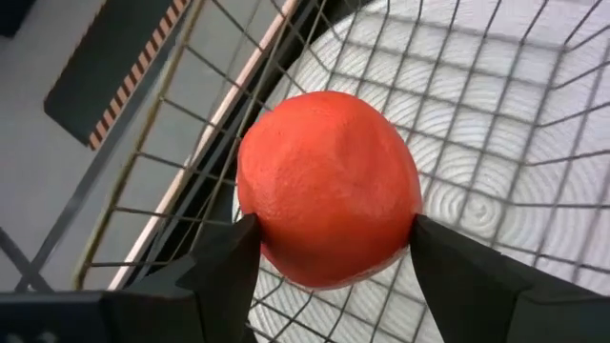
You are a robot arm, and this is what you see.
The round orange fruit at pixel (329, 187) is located 2.5 cm from the end effector's fingertips.
